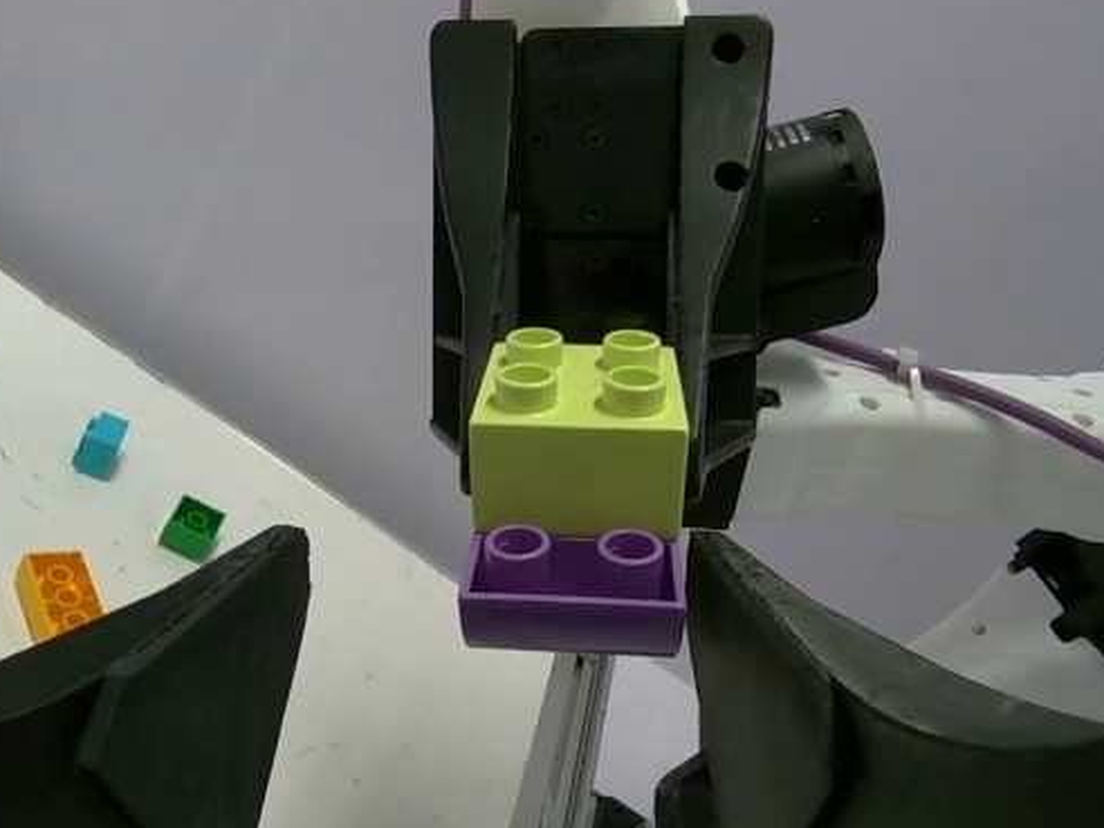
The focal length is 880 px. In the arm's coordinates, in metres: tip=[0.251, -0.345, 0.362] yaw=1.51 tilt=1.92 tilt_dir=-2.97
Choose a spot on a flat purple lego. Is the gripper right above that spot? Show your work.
Flat purple lego: pixel (575, 591)
Where the gripper would land: (492, 545)
Offset right in the image ≈ 0.008 m
Offset up in the image ≈ -0.021 m
Image right, in the arm's axes = (cos(yaw), sin(yaw)) = (cos(1.51), sin(1.51)) = (0.061, 0.998)
Image up, in the arm's axes = (-sin(yaw), cos(yaw)) = (-0.998, 0.061)
Move = offset right × image right + offset up × image up = 0.008 × (0.061, 0.998) + (-0.021) × (-0.998, 0.061) = (0.021, 0.007) m
Target = tip + move = (0.251, -0.345) + (0.021, 0.007) = (0.272, -0.338) m
Length of the move = √(0.021² + 0.007²) = 0.022 m
Lined up (within 0.02 m)? 0.022 ≥ 0.02, so no
